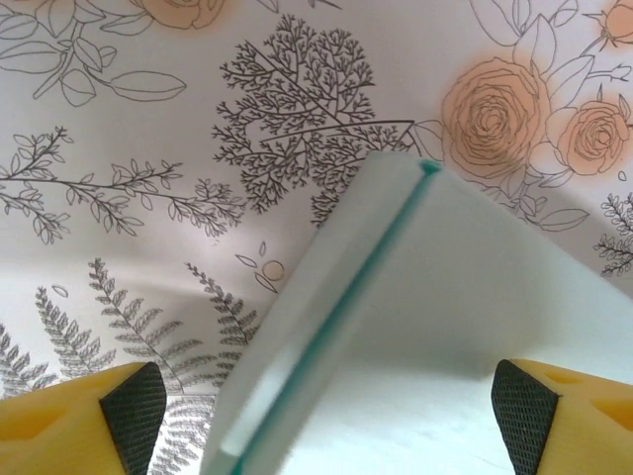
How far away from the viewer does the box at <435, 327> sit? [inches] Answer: 3.7 inches
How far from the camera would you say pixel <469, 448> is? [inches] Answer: 4.2 inches
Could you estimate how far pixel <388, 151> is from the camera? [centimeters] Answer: 12.4 centimeters
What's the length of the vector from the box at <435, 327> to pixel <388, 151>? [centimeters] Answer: 5.8 centimeters
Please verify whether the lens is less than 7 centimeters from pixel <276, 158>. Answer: no
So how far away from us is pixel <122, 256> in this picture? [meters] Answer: 0.123 meters
